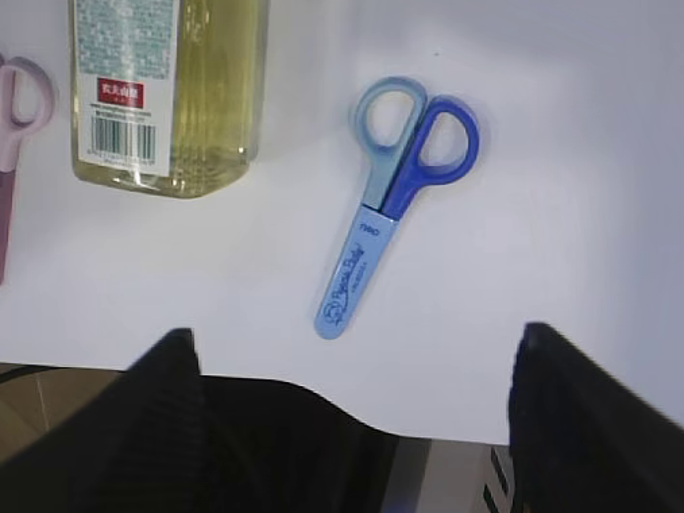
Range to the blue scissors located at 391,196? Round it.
roughly 0.28 m
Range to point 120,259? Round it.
roughly 0.33 m
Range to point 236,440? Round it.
roughly 0.49 m
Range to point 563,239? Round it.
roughly 0.27 m
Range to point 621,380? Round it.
roughly 0.28 m
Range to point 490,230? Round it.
roughly 0.28 m
